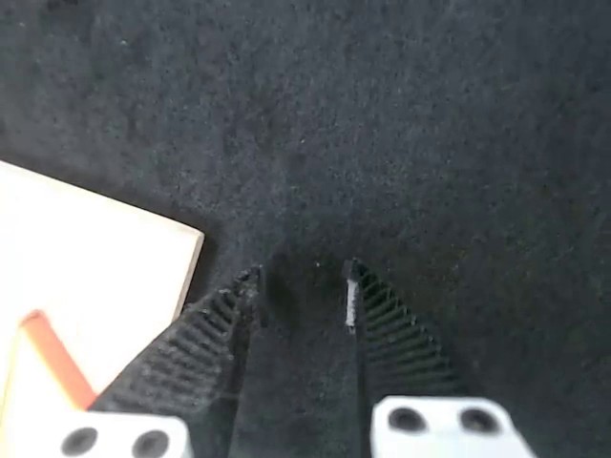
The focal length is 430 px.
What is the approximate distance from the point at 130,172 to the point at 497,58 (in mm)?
104

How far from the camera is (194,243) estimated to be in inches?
4.79

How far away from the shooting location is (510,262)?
0.124 m

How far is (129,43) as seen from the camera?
115mm

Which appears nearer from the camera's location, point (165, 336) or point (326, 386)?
point (165, 336)

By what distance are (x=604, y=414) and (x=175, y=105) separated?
15.6cm

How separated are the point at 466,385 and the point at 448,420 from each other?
1.1 centimetres

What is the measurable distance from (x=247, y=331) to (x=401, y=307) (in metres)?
0.039

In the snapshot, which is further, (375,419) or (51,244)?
(51,244)

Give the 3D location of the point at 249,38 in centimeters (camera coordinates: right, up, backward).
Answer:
(-1.3, 4.8, -11.5)

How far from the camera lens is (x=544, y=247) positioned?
0.403ft

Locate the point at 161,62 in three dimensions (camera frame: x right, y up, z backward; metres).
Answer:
(-0.037, 0.043, -0.116)

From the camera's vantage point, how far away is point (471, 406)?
0.080 metres

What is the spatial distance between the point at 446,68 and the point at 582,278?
0.234ft

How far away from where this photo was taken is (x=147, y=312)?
126 millimetres

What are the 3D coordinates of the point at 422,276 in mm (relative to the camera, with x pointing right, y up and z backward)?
(35, -16, -125)

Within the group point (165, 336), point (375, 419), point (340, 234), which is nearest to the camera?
point (375, 419)

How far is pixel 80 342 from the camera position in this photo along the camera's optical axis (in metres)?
0.128

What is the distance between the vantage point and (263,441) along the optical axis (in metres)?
0.134

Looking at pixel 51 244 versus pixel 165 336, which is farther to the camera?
pixel 51 244

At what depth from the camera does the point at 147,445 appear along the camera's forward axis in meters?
0.074

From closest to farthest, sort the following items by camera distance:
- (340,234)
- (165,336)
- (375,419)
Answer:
(375,419) < (165,336) < (340,234)

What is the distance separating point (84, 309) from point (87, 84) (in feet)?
0.208
